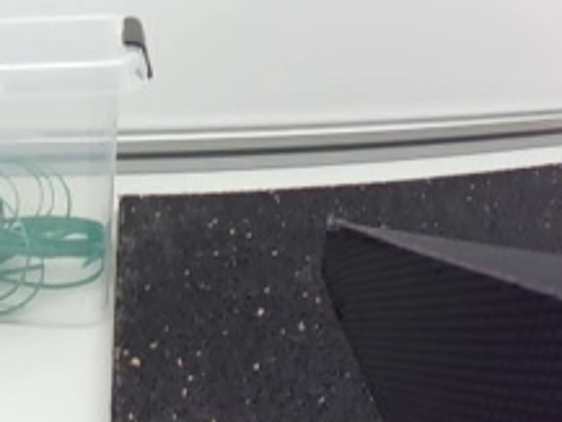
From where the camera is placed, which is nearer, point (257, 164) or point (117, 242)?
point (117, 242)

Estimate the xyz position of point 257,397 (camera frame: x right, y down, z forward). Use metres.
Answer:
(-0.008, 0.100, 0.305)

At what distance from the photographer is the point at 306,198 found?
531mm

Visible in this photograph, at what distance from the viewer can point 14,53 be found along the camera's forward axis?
0.417m

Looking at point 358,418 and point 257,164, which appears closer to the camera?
point 358,418

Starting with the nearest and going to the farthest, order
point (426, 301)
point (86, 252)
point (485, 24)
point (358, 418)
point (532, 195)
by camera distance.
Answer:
point (426, 301) → point (358, 418) → point (86, 252) → point (532, 195) → point (485, 24)

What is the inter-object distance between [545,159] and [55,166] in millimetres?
592

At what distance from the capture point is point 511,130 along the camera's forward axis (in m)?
0.694

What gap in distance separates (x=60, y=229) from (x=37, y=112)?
7.5 cm

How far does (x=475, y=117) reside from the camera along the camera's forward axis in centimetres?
69.5

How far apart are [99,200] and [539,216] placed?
0.392 metres

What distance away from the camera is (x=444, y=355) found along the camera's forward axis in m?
0.086

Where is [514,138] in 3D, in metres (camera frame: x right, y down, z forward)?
(0.297, -0.076, 0.700)

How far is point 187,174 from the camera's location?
0.596 meters

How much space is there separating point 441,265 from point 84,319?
0.317 m

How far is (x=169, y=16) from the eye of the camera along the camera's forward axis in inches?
22.68

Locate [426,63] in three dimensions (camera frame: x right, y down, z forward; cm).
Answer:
(17.7, -16.6, 67.2)

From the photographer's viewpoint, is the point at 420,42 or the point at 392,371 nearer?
the point at 392,371

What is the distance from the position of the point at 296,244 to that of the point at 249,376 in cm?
15.5

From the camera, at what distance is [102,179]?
30.8 centimetres

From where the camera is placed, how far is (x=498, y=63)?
69.9 centimetres

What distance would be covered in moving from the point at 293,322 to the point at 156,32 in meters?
0.359

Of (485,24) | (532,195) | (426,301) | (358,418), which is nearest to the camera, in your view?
(426,301)
